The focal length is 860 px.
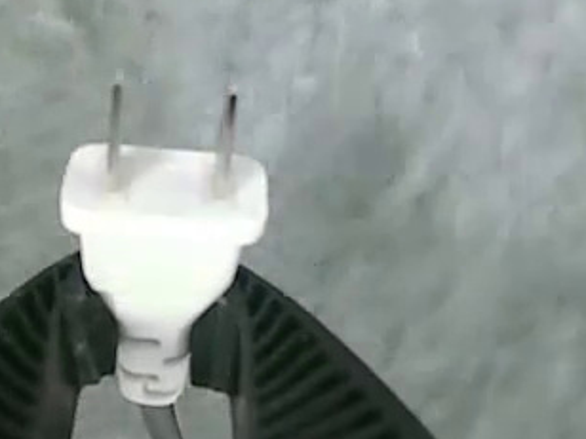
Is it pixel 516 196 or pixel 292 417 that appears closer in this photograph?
pixel 292 417

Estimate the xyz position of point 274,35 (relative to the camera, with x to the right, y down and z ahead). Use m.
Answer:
(-0.003, -0.036, 0.165)

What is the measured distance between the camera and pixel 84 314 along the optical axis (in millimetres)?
109

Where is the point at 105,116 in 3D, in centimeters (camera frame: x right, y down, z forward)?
(-3.8, -2.1, 17.3)

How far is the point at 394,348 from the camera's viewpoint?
20.4 centimetres

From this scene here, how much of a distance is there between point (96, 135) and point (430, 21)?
7.1cm

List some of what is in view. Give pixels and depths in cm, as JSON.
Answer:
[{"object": "two-prong plug", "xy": [158, 206], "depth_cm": 10.3}]

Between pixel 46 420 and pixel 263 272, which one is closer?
pixel 46 420

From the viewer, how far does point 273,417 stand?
96mm

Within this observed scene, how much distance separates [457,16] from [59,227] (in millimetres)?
94

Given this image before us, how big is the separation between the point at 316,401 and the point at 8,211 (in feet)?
0.359

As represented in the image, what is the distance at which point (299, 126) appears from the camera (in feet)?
0.575

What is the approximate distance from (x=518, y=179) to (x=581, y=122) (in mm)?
17

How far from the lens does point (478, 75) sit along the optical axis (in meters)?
0.171

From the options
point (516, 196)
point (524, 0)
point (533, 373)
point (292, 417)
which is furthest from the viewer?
point (533, 373)

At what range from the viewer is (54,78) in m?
0.168

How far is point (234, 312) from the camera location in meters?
0.110

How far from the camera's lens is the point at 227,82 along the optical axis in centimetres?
17.0
